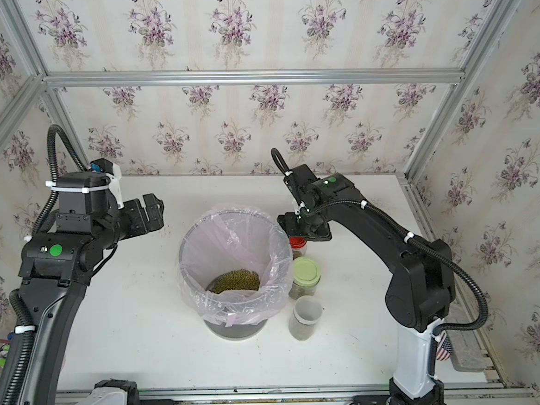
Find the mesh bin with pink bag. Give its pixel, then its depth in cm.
(235, 269), 95.2 cm
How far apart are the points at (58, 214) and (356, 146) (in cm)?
101.0
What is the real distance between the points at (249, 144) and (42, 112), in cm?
64.0
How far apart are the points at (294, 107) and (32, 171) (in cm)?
79.8
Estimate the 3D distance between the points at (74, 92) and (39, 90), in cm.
11.6
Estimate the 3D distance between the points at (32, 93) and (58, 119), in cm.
16.3
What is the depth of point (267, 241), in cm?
74.6
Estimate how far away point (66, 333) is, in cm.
42.9
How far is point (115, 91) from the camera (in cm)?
101.9
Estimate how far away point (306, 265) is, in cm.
88.9
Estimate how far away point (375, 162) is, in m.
1.257
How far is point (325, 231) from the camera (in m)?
0.823
